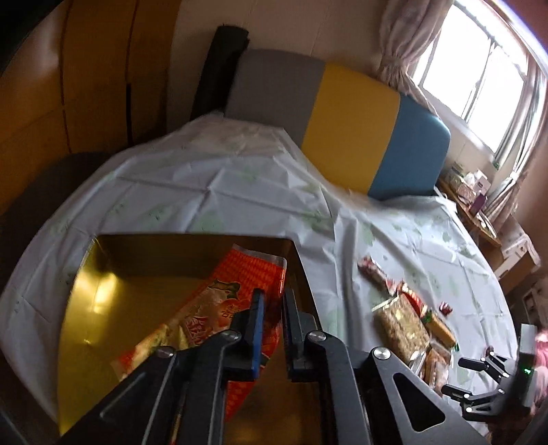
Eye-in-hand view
Which is nearer in depth, the spot at 450,218 or the spot at 413,288?
Answer: the spot at 413,288
Which sits further from the lens, the spot at 376,157 or the spot at 407,252?
Answer: the spot at 376,157
The spot at 306,111 or the spot at 364,176: which one is farther away from the camera?
Answer: the spot at 364,176
